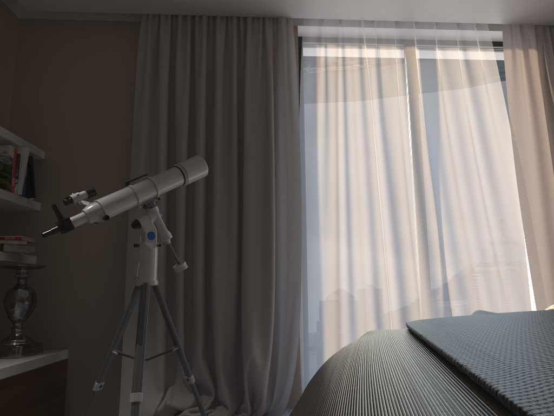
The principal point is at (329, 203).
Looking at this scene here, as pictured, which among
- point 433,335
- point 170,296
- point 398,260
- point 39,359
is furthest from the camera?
point 398,260

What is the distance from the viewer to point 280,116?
306cm

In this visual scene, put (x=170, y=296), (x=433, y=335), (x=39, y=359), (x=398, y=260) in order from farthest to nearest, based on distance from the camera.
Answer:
(x=398, y=260)
(x=170, y=296)
(x=39, y=359)
(x=433, y=335)

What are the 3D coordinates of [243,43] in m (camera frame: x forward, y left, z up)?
(3.17, 0.57, 1.06)

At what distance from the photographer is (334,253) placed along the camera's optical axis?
2.96m

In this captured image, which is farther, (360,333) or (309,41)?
(309,41)

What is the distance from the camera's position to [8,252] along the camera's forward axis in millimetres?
2566

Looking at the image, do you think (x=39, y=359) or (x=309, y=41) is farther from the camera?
(x=309, y=41)

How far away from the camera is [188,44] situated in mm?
3089

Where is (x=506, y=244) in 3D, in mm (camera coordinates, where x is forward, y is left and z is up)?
(3129, -1165, -271)

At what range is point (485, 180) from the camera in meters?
3.22

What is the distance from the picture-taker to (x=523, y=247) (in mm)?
3121

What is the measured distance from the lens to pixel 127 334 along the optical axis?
270 centimetres

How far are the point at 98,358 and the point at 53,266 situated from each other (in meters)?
0.62

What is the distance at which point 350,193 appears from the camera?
306 cm

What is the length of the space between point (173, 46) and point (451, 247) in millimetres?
2255

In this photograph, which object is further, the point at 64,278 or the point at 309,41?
the point at 309,41

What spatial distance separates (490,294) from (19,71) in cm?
335

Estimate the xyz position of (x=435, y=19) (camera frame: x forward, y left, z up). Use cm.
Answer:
(328, -73, 127)

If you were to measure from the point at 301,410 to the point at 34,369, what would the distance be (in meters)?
2.34

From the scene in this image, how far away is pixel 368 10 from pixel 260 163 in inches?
49.2

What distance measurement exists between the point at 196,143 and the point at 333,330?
4.65 feet

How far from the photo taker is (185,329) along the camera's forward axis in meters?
2.77
